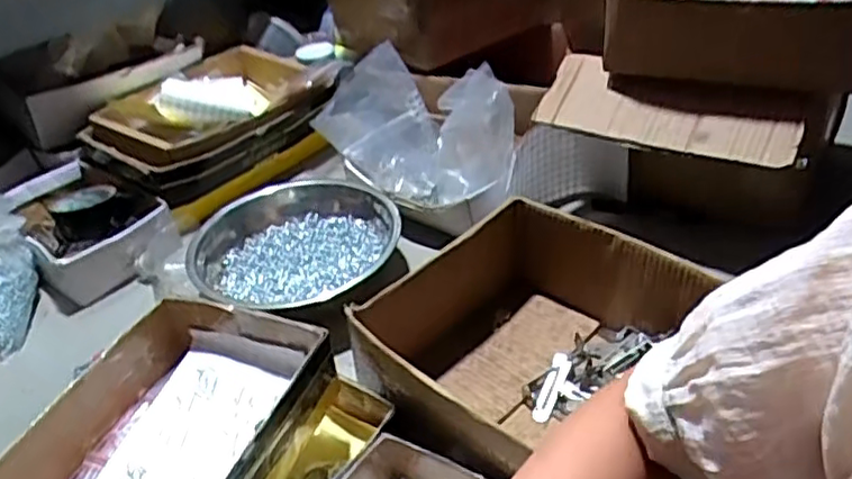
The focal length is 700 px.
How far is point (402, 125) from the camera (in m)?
0.908
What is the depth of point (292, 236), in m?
0.830
